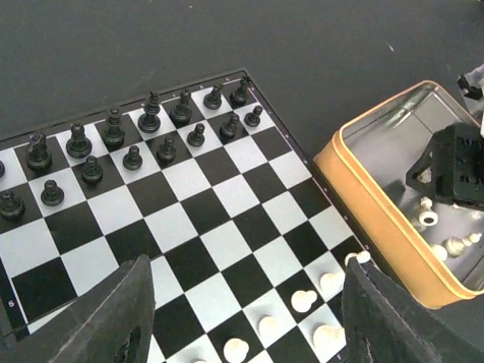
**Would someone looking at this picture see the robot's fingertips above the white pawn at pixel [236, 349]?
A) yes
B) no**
A

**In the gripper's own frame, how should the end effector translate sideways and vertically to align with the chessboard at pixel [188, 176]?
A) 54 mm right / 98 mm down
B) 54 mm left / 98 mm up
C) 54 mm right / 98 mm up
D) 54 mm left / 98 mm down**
D

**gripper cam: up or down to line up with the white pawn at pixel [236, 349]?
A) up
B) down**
B

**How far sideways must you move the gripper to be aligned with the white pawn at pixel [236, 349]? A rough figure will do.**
10 mm left.

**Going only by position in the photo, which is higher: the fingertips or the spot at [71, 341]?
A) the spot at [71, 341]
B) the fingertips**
B

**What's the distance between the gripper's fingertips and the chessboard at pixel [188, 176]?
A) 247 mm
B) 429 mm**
A

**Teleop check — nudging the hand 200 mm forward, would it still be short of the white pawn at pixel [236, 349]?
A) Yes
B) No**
B

